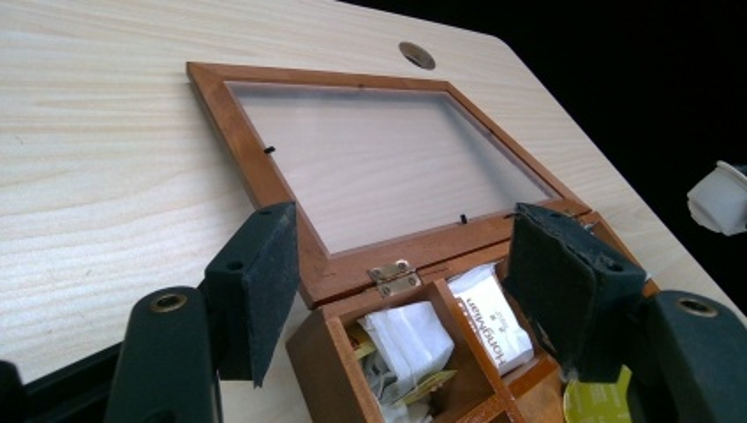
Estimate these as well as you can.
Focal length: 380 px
Does the hinge miss out on being the less distant of it and the lid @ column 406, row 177 from the lens?
A) no
B) yes
A)

To focus on the hinge instead of the lid, should a photographer set the lens nearer or farther?
A) farther
B) nearer
B)

Reading the picture downward from its upper edge, which comes last, the hinge or the lid?
A) the lid
B) the hinge
B)

